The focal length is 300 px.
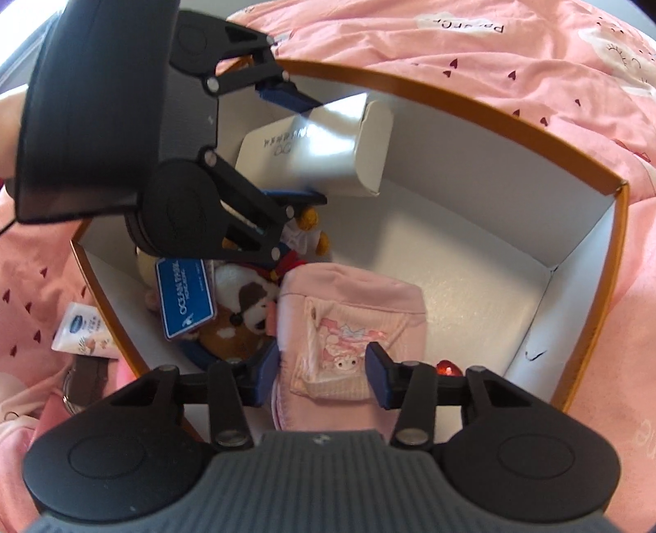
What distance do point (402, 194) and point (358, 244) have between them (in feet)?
0.191

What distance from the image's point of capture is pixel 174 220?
11.7 cm

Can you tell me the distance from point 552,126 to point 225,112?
1.043 ft

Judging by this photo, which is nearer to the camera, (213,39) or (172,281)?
(213,39)

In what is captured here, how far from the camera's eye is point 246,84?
0.138 metres

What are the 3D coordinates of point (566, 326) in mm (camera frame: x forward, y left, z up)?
(113, -118, -24)

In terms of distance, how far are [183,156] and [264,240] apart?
0.202 ft

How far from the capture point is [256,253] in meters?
0.156

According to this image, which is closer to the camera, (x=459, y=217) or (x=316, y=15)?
(x=459, y=217)

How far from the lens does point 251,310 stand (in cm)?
18.2

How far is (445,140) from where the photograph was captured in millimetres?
169

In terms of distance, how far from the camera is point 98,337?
0.694ft

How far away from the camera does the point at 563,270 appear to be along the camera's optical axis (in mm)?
164

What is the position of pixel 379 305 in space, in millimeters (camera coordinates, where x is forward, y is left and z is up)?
(159, -30, -15)

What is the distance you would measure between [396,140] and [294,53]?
284mm

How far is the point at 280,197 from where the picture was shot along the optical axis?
0.172 m

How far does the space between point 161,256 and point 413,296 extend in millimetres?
126

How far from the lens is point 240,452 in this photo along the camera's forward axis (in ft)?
0.167

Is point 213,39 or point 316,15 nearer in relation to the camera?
point 213,39

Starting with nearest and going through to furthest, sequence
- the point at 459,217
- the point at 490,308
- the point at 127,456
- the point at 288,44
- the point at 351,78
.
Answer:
the point at 127,456 < the point at 351,78 < the point at 490,308 < the point at 459,217 < the point at 288,44

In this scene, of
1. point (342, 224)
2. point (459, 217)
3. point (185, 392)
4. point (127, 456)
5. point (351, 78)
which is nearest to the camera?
point (127, 456)

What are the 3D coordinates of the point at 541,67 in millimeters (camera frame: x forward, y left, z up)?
(249, -285, 271)

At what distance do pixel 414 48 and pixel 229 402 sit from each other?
1.503 ft
